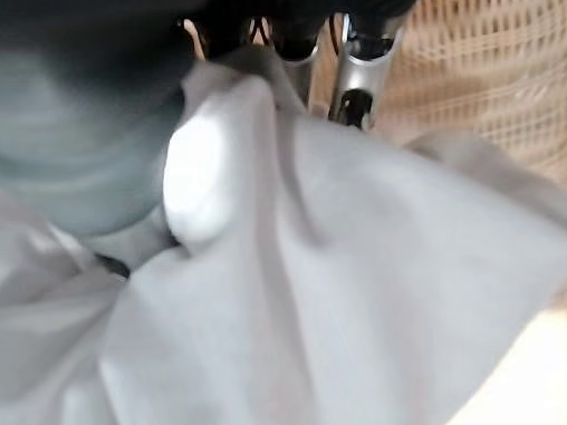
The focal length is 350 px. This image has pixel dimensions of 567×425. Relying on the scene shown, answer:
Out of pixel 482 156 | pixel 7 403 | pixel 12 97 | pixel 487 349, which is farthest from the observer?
pixel 482 156

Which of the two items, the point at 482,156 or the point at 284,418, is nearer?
the point at 284,418

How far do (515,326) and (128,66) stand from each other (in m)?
0.11

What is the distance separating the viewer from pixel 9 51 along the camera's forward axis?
42 millimetres

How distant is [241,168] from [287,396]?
0.163ft

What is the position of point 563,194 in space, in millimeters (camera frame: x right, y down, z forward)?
(85, -5, 118)

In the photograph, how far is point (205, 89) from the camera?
0.07 meters

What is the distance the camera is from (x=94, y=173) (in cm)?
6.3

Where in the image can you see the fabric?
(326, 302)

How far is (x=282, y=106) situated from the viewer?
0.292 feet

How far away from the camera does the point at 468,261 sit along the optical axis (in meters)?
0.09

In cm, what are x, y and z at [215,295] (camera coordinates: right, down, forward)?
(-1.4, 1.7, 7.0)

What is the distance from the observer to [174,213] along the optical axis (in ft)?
0.24

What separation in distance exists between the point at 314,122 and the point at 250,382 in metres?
0.06

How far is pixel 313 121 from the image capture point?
87 millimetres

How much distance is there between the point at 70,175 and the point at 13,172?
0.034ft

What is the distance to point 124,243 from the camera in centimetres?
7.6

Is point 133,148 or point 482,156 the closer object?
point 133,148
